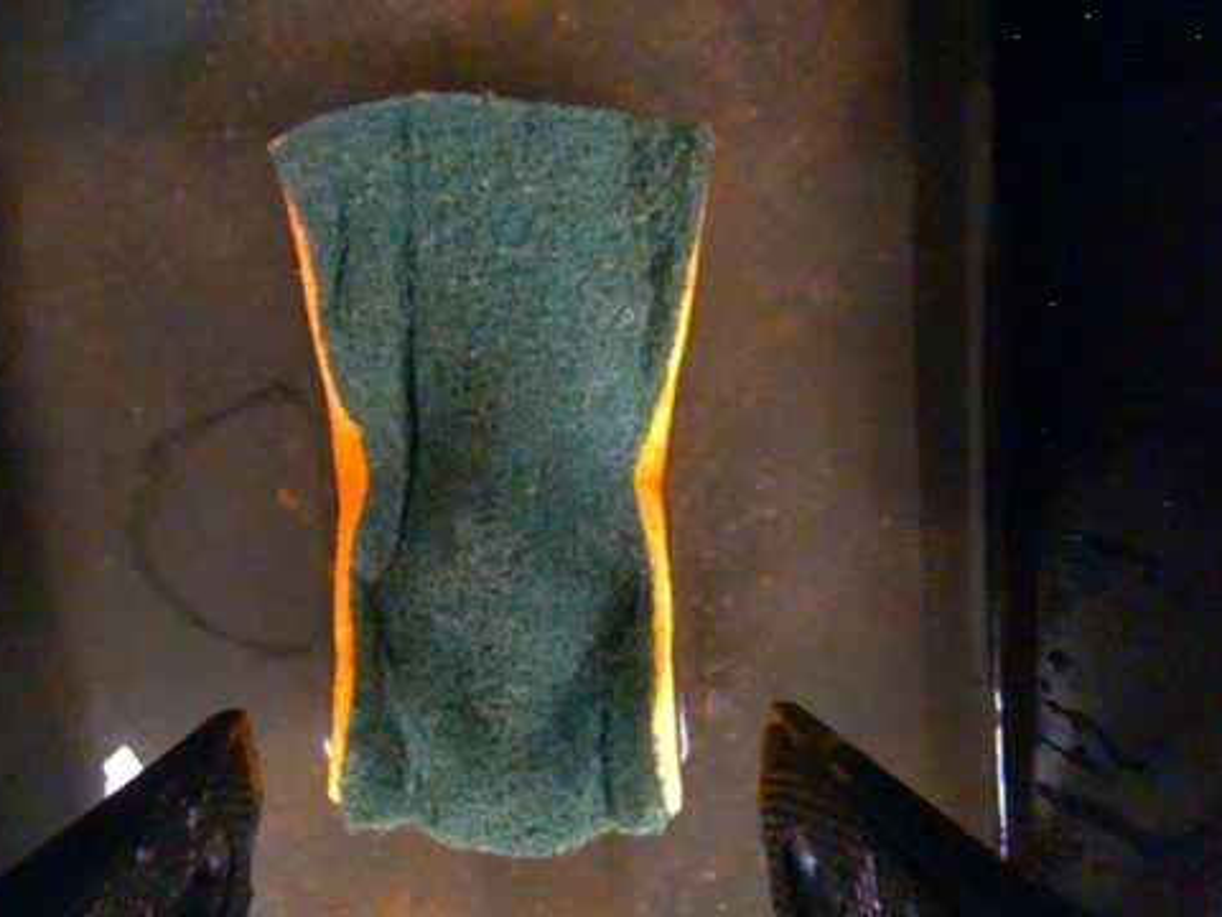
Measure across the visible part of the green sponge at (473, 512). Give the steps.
Real size: about 9.3 cm
Edges: (459, 847), (492, 99)
Size in the image = sqrt((492 - 459)^2 + (847 - 99)^2) = 749 px
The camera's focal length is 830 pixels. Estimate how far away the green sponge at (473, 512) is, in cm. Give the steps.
Distance = focal length * real size / size in the image = 830 * 9.3 / 749 = 10.3 cm
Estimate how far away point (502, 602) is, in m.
0.10
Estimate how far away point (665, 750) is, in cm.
10.7
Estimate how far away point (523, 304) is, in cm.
9.8
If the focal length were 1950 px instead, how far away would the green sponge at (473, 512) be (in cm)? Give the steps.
Distance = focal length * real size / size in the image = 1950 * 9.3 / 749 = 24.2 cm
